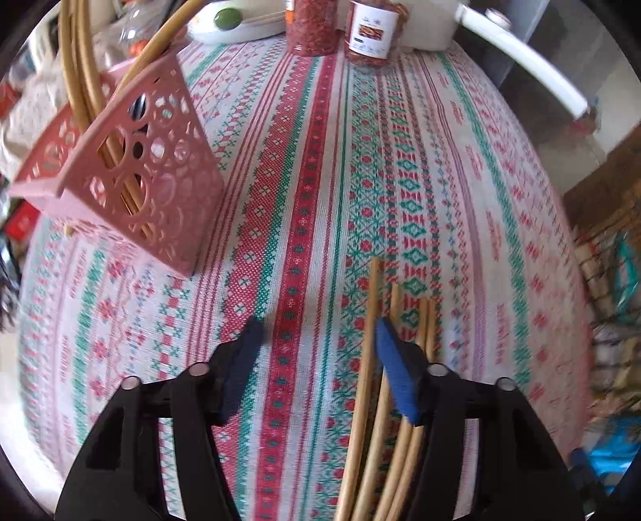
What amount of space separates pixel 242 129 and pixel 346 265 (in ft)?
0.426

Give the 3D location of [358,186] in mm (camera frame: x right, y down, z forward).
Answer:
(25, -48, 152)

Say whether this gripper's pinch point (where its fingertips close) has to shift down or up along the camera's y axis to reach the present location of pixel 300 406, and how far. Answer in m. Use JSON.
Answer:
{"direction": "down", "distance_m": 0.038}

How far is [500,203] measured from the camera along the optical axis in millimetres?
158

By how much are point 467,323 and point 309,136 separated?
6.51 inches

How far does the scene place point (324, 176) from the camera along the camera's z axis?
0.153 m

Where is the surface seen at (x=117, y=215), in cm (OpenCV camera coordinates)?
(-6.8, -1.6, 6.1)

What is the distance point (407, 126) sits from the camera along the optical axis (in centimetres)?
17.7

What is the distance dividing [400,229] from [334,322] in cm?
6.8

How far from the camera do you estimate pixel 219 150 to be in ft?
0.514

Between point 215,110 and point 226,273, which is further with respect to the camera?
point 215,110

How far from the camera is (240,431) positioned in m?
0.103

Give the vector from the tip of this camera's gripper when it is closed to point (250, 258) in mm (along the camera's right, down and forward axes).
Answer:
(-38, -36, 3)

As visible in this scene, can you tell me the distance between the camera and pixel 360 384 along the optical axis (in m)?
0.112

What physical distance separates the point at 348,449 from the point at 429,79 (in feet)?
1.139

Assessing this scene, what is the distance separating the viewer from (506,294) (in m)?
0.134

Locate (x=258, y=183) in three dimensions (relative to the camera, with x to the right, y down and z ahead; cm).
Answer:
(-3.9, -5.0, 14.9)

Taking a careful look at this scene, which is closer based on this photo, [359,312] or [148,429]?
[148,429]

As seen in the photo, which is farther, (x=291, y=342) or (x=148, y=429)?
(x=291, y=342)

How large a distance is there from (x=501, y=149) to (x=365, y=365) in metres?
0.240

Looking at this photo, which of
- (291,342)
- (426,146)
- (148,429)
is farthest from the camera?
(426,146)

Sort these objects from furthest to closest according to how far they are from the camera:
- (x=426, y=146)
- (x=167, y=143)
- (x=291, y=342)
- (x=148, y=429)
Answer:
(x=426, y=146) → (x=291, y=342) → (x=167, y=143) → (x=148, y=429)

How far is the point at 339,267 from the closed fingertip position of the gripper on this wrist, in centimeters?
3.4

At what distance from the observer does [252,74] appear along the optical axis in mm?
190

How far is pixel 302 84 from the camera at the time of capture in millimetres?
186

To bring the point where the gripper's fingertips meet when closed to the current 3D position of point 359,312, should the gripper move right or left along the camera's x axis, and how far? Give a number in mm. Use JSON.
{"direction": "right", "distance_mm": 21}

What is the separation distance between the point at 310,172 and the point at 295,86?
4.24 inches
